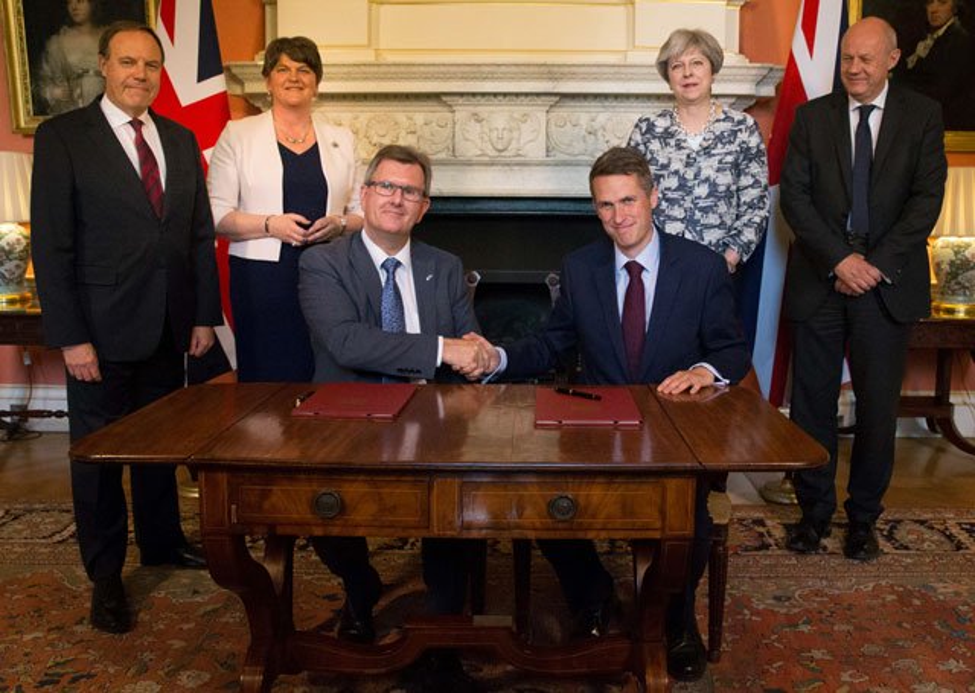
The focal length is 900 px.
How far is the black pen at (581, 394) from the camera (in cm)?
206.8
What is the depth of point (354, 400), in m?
1.977
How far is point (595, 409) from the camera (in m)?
1.920
